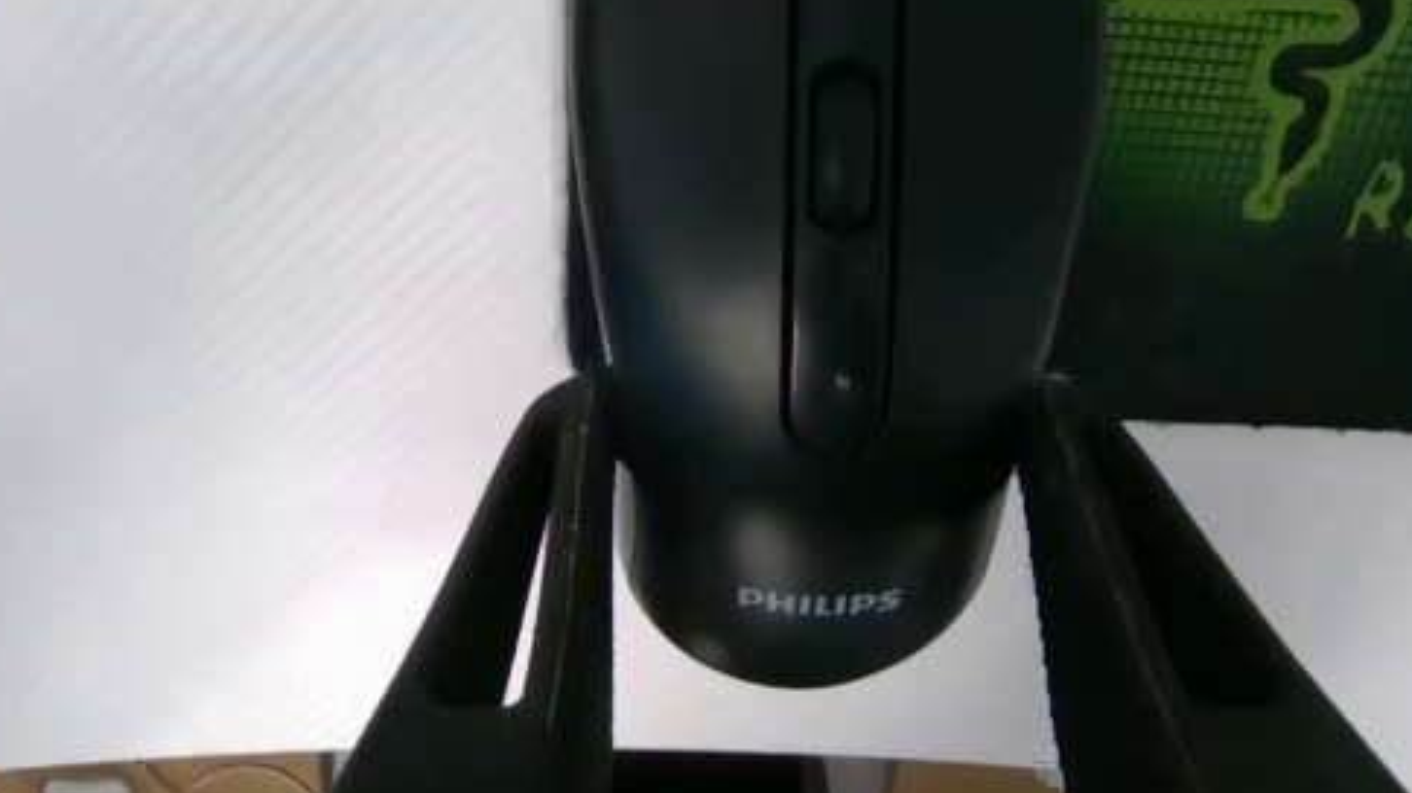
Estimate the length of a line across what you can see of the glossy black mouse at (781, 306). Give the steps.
Actual span ≈ 5.3 cm
Edge pixels: (599, 306), (1057, 306)
Apparent span = 1057 - 599 = 458 px
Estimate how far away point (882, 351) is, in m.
0.102
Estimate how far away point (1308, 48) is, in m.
0.202
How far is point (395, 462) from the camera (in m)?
0.230
